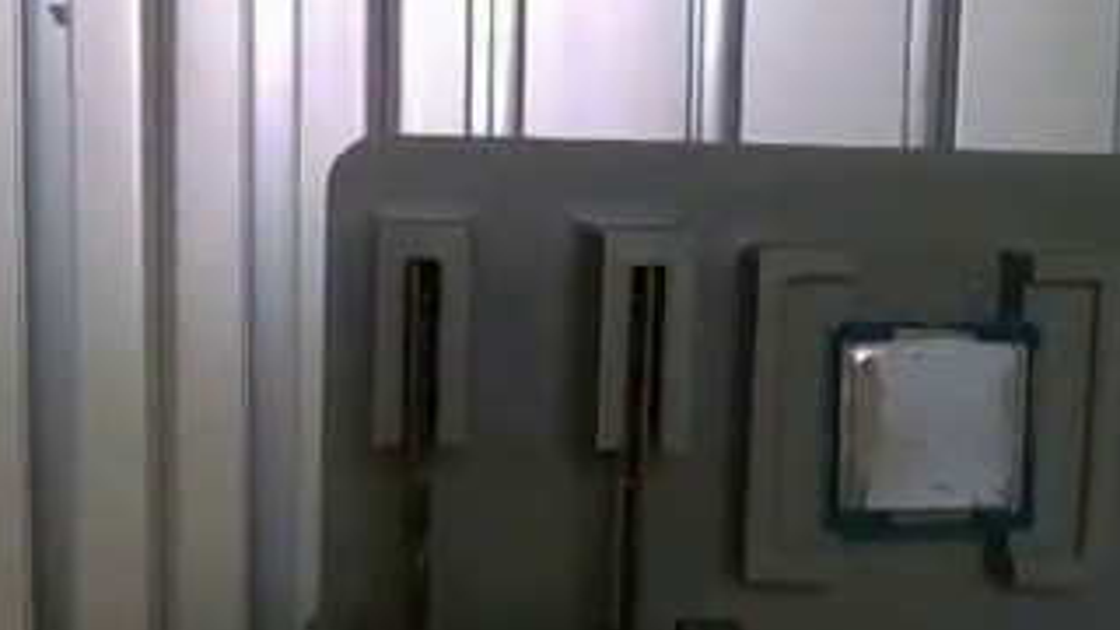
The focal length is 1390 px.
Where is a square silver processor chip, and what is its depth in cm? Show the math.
Location: (932, 397)
Opposite edges: (936, 327), (936, 526)
Apparent span = 526 - 327 = 199 px
True span ≈ 3.5 cm
Depth = focal length · true span / apparent span = 1390 · 3.5 / 199 = 24.4 cm
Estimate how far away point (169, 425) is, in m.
0.251
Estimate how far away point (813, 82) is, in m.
0.246
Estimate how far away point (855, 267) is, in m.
0.235
